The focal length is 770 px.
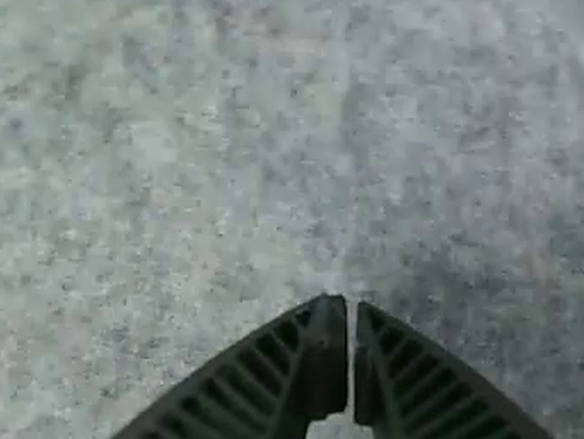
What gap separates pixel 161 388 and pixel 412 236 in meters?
0.054

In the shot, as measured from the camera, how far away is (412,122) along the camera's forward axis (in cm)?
14.9

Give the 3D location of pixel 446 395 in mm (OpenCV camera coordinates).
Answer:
(21, 24, 104)

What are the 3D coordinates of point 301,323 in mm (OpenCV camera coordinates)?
(2, 17, 125)

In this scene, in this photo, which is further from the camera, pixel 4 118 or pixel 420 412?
pixel 4 118

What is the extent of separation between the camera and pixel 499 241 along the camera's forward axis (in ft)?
0.470

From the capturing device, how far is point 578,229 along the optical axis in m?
0.141

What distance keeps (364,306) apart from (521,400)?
0.038 meters

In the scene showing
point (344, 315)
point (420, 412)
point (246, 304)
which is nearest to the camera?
point (420, 412)

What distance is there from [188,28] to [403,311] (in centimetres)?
7.1

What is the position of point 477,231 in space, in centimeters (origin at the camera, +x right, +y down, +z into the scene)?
(3.5, 0.2, 14.4)

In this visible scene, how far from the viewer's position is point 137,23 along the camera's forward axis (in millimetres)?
159

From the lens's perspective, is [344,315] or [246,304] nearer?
[344,315]

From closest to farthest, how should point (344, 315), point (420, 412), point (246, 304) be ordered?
point (420, 412)
point (344, 315)
point (246, 304)

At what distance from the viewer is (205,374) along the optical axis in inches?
4.30

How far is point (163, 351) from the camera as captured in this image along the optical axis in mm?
149

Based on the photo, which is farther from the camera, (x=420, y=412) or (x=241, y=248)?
(x=241, y=248)

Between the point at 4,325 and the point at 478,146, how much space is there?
9.5cm

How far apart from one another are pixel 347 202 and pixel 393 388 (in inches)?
1.92

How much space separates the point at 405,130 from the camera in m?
0.149

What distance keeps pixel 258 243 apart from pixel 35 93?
0.175 feet

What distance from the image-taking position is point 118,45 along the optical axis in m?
0.159

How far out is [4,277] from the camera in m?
0.155
